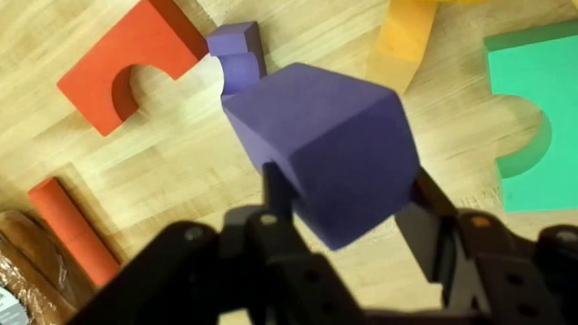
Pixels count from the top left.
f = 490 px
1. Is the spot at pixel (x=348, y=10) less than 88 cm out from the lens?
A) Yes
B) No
A
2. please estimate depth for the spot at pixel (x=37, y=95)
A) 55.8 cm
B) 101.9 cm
A
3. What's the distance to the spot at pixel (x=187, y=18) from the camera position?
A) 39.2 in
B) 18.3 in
B
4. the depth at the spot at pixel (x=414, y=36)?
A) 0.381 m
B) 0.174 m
A
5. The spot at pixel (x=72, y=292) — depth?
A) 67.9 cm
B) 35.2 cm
A
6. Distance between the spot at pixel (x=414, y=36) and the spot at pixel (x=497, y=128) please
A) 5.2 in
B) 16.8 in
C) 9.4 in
A
